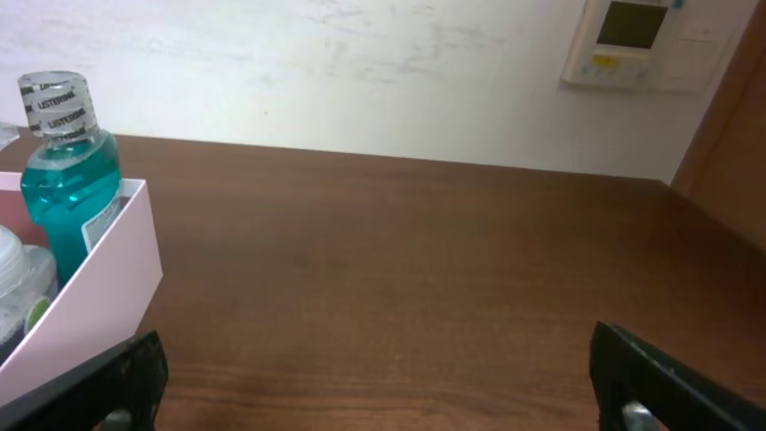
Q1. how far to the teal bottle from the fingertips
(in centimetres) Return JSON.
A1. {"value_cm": 22.1}

